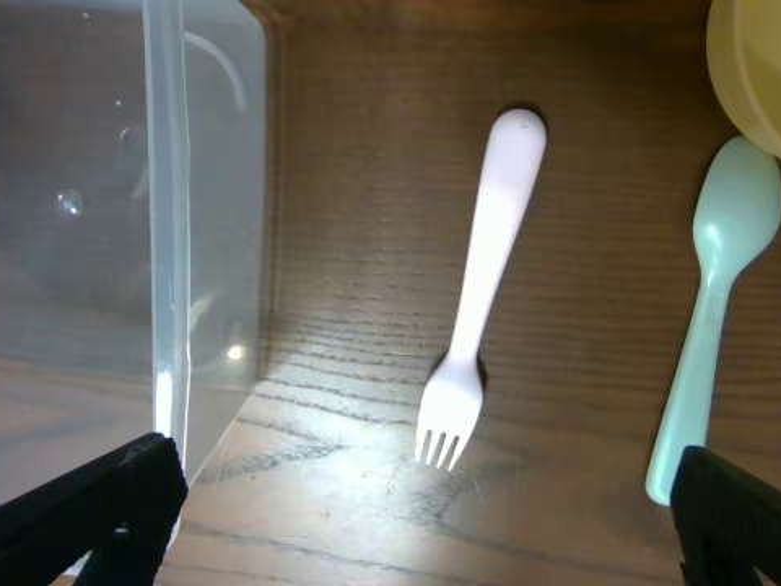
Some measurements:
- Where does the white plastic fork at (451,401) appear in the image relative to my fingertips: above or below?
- above
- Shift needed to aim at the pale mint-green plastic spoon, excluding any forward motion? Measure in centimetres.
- right 12.2 cm, then up 1.2 cm
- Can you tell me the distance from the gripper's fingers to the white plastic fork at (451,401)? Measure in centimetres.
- roughly 13.2 cm
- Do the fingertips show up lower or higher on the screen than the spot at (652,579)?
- higher
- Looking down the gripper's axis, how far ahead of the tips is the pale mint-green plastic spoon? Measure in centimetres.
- roughly 12.5 cm
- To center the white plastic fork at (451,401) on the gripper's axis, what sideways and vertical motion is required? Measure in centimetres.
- right 1.3 cm, then down 6.6 cm
